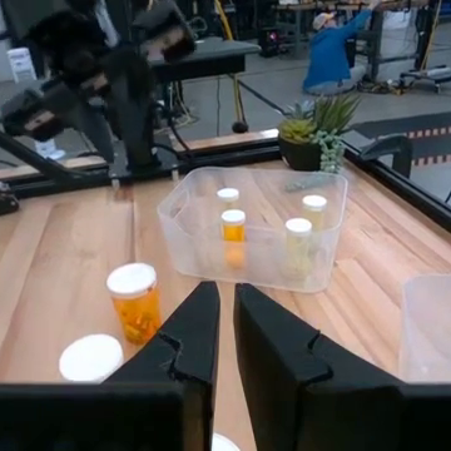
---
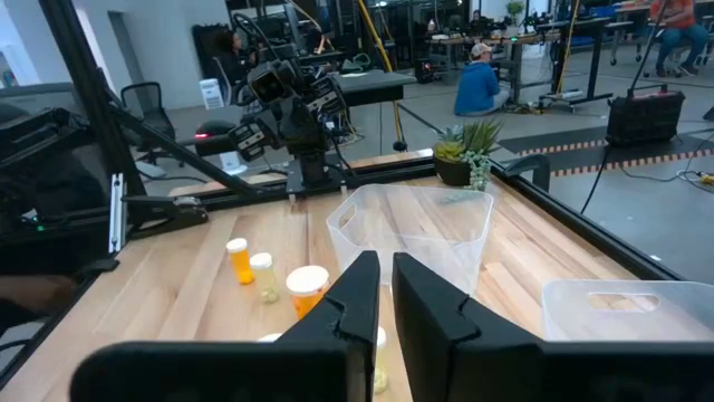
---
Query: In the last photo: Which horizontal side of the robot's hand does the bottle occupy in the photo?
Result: left
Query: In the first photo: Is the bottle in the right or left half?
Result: right
